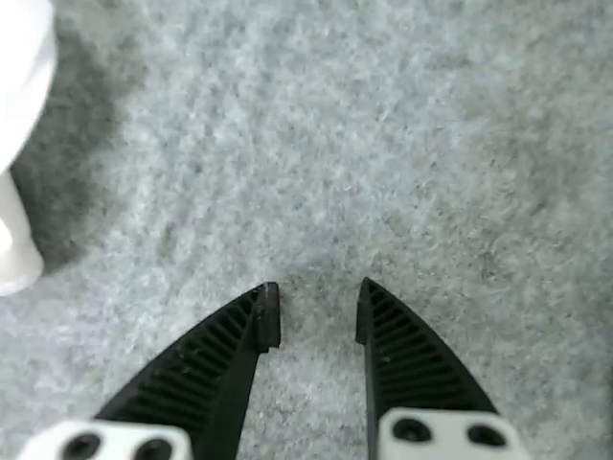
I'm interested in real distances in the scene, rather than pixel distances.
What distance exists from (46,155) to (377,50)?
0.093 meters

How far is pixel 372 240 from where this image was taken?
12.4cm

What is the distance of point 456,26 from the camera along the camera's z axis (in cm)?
11.3

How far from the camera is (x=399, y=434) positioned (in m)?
0.074

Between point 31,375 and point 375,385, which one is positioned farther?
point 31,375

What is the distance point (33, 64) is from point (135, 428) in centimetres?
7.9

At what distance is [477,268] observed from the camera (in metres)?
0.126

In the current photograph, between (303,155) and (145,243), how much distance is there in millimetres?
51

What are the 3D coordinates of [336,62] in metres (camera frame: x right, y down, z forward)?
(0.011, -0.042, 0.114)

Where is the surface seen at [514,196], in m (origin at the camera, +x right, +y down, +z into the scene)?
(0.061, -0.008, 0.121)

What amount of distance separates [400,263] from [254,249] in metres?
0.042

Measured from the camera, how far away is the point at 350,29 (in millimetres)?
113

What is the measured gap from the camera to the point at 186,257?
0.410ft

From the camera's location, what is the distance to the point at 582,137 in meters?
0.118

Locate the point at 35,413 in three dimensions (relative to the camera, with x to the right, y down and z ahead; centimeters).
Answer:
(-8.1, 5.9, 13.5)

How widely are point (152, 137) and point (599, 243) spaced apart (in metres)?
0.128

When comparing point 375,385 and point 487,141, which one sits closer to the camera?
point 375,385

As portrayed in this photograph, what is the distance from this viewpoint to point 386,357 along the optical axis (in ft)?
0.306

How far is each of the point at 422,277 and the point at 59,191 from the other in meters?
0.105

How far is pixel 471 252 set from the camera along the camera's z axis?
12.5 centimetres

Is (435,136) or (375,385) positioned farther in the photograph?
(435,136)
